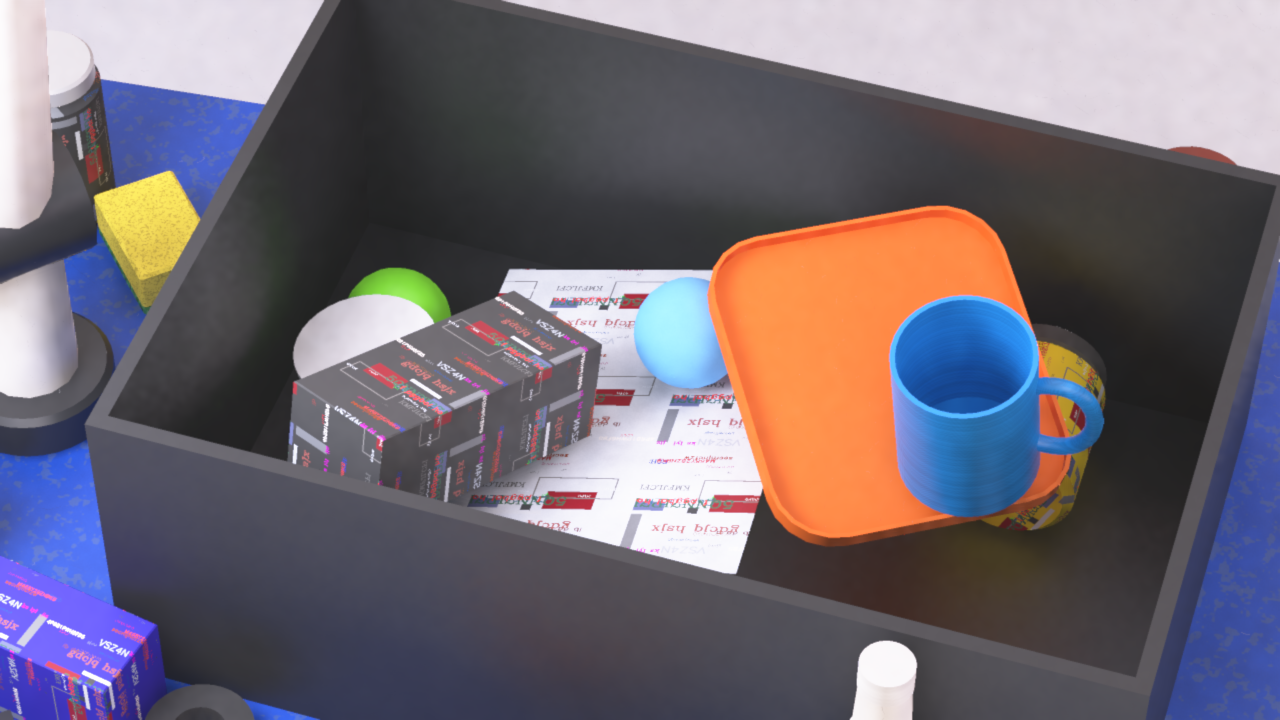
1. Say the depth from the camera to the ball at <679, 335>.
~7.0 ft
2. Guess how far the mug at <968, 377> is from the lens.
~6.9 ft
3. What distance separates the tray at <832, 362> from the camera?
~7.0 ft
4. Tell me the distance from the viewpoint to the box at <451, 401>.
~6.7 ft
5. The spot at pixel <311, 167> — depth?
~7.4 ft
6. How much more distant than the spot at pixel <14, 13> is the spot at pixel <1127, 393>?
~1.1 ft
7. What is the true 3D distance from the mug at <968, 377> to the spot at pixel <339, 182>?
~1.5 ft
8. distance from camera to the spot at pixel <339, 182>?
~7.6 ft
